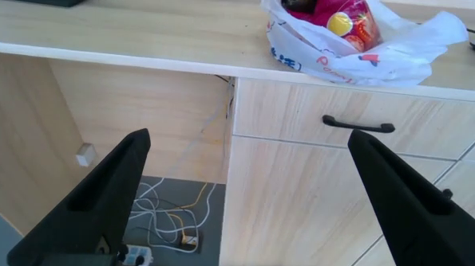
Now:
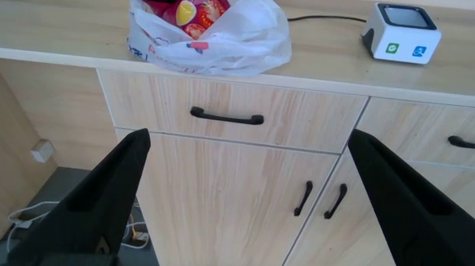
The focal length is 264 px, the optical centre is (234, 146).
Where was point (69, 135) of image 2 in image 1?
[114, 139]
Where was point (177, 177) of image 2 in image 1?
[277, 182]
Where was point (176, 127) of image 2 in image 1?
[299, 134]
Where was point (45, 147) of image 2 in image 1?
[88, 151]
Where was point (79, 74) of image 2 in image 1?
[137, 78]
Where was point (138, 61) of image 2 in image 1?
[290, 71]
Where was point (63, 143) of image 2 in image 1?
[106, 147]
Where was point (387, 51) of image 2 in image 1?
out of view
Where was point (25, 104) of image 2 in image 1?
[75, 108]
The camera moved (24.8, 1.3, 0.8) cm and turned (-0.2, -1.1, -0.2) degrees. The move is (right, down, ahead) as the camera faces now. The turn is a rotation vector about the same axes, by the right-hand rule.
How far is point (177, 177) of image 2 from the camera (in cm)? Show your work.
Match in image 1: (277, 182)
Lens distortion: small
Corrected for the turn = (277, 182) rotated by (0.2, 1.1, 0.2) degrees = (282, 181)
Disparity in x = 282 - 177 = 105 px
Pixels from centre = 282 - 234 = 48 px
Depth = (focal length × move right - pixels from centre × move ahead) / disparity = (264 × 24.8 - 48 × 0.8) / 105 = (6547.2 - 38.4) / 105 = 6508.8 / 105 = 62.0 cm
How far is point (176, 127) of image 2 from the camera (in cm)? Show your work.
Match in image 1: (299, 134)
Lens distortion: small
Corrected for the turn = (299, 134) rotated by (0.2, 1.1, 0.2) degrees = (304, 133)
Disparity in x = 304 - 176 = 128 px
Pixels from centre = 304 - 234 = 70 px
Depth = (focal length × move right - pixels from centre × move ahead) / disparity = (264 × 24.8 - 70 × 0.8) / 128 = (6547.2 - 56) / 128 = 6491.2 / 128 = 50.7 cm
